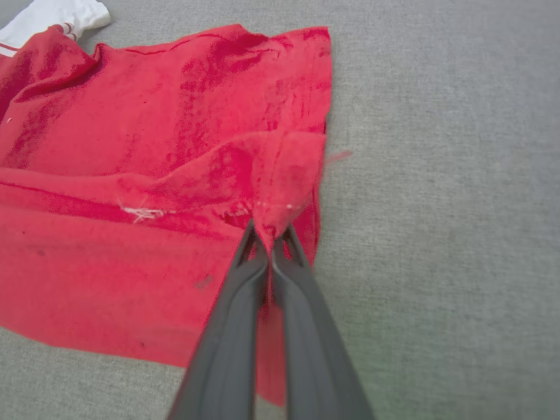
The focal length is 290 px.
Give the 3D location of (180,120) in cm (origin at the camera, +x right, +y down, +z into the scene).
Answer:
(-6.4, -5.7, 18.1)

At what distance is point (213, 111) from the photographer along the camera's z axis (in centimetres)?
18.8

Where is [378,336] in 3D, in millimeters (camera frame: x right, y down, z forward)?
(46, 59, 138)

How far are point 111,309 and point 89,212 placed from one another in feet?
0.183

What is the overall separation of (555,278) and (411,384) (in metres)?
0.087

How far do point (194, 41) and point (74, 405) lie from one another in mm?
232

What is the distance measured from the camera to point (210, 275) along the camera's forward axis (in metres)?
0.144

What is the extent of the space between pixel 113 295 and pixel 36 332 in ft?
0.178

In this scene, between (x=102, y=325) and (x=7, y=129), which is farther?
(x=7, y=129)

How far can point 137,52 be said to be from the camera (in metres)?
0.223

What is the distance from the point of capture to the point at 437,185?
0.533 ft

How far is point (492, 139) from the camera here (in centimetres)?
17.2

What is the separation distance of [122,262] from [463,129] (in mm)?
213

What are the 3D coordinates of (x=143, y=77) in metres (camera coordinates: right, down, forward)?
(-0.103, -0.101, 0.210)

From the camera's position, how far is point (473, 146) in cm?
17.0

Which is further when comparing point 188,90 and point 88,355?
point 188,90

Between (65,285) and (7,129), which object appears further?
(7,129)

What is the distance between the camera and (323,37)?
20.4 centimetres

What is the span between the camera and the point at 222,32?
7.71 inches

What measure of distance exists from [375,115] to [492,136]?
6.8 cm

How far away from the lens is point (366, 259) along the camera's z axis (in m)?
0.150
